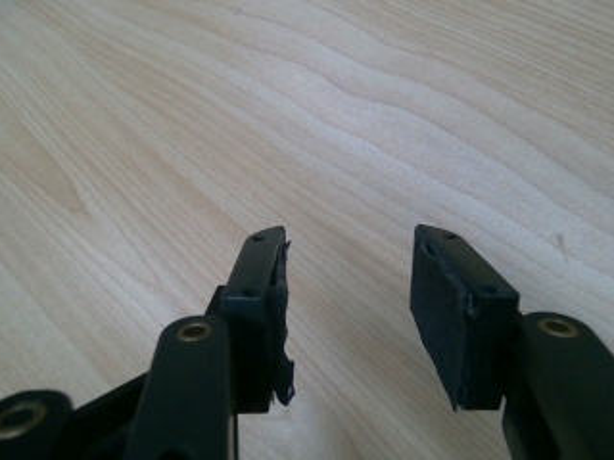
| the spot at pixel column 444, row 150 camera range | 155 mm |
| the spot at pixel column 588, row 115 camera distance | 149 mm |
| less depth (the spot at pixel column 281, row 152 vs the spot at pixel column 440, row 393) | the spot at pixel column 440, row 393 |
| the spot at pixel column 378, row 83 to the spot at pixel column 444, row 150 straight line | 39 mm |
